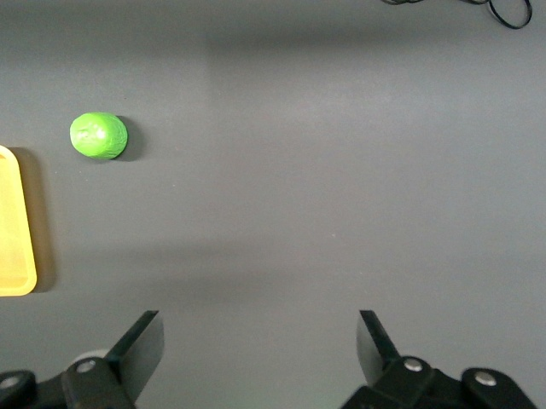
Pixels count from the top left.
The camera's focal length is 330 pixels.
Question: Looking at this photo, would you say the surface at [199, 231] is nearer to the camera than the apple at [98, 136]?
Answer: no

Question: How far away from the viewer does the tray at [15, 226] sit (inches)? Round it. Digits only.
Answer: 23

Question: In this picture, how far from the camera is the surface at [312, 198] (inches)? Round it. Digits only.
Answer: 23

Question: I want to know how far the surface at [44, 50] is from the camera. Give it in inches. Round it. Digits only.
Answer: 21

Question: How far does the surface at [391, 227] lie from the point of view of this shot (inches)? Round it. Digits only.
Answer: 23

Question: Work out how far the surface at [340, 247] is from the camera's viewpoint. Give it in inches. Round it. Digits only.
Answer: 23

